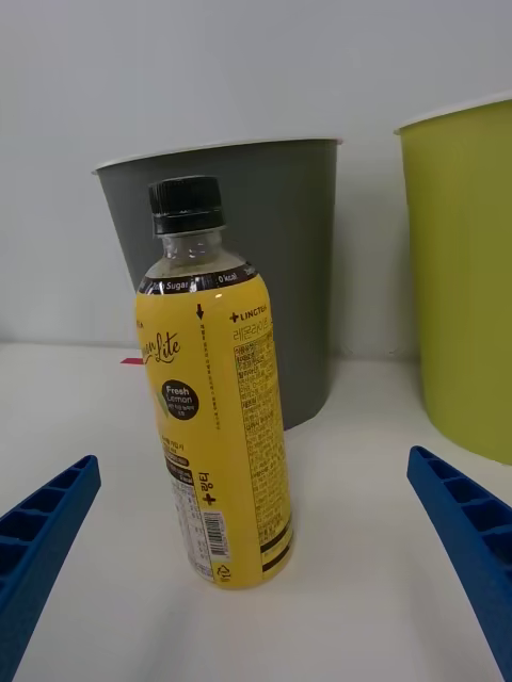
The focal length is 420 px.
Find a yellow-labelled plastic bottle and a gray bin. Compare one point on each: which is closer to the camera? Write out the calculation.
Yellow-labelled plastic bottle: pixel (213, 405), depth ≈ 18.0 cm
Gray bin: pixel (289, 268), depth ≈ 31.1 cm
Compare the depths: 18.0 < 31.1
Answer: yellow-labelled plastic bottle
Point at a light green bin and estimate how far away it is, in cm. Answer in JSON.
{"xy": [464, 278], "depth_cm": 26.1}
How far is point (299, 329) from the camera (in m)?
0.34
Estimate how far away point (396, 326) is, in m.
0.46
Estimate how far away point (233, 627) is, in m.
0.20
